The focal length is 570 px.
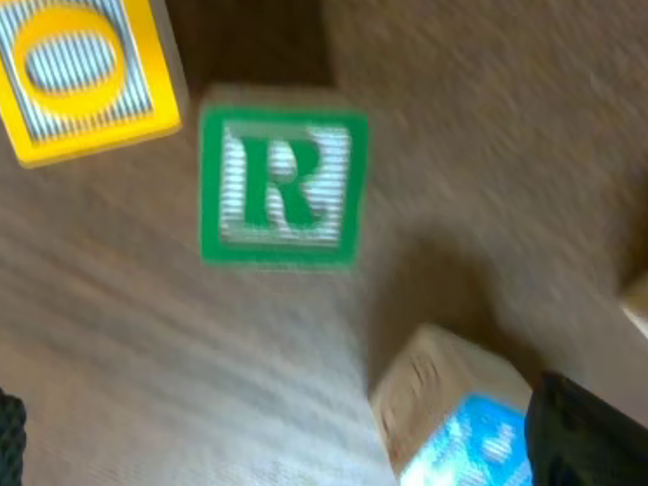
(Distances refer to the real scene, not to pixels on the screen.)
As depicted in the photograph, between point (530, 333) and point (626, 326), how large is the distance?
2.7 cm

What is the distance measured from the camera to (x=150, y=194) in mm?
131

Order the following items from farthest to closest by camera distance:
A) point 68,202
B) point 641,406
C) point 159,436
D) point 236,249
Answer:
point 641,406, point 159,436, point 68,202, point 236,249

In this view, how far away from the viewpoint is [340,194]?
4.20 inches

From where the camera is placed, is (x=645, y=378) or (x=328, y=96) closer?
(x=328, y=96)

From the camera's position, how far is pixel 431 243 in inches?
5.81

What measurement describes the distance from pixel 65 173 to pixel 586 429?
0.114 m

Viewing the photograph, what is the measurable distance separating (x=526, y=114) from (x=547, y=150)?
1.1 cm

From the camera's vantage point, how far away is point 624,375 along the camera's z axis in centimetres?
17.2

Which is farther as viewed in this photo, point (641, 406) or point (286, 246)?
point (641, 406)

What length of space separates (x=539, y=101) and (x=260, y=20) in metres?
0.068

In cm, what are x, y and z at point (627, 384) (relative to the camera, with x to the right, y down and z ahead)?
(8.6, 4.0, 17.4)

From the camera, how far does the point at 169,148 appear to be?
128mm

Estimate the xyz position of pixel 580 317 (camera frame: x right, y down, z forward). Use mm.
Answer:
(69, 20, 163)

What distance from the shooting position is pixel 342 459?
16.8 centimetres

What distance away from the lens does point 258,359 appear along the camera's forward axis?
0.500 ft

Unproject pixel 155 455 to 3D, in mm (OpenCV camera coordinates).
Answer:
(-48, 61, 159)

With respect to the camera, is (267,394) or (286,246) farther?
(267,394)

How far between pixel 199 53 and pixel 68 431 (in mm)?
108

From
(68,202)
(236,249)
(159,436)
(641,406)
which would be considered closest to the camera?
(236,249)

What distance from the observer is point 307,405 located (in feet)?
0.525

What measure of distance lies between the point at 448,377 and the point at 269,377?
47 mm

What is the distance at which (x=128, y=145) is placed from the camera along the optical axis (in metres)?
0.126
